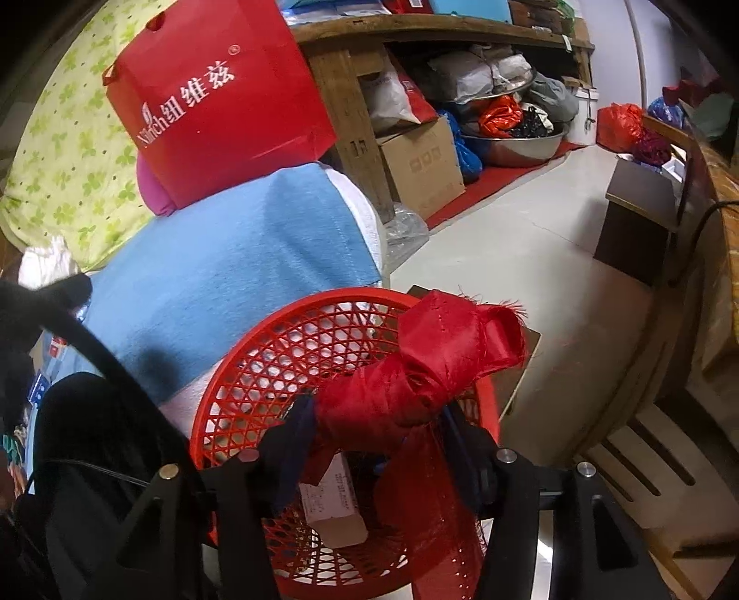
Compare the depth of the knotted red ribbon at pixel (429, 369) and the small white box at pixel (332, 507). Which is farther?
the small white box
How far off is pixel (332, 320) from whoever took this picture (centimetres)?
26.3 cm
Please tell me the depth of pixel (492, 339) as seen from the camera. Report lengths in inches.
4.3 in
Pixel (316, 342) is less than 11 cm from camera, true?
no
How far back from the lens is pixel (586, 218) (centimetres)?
68.5 cm
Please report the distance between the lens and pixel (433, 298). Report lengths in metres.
0.122 m
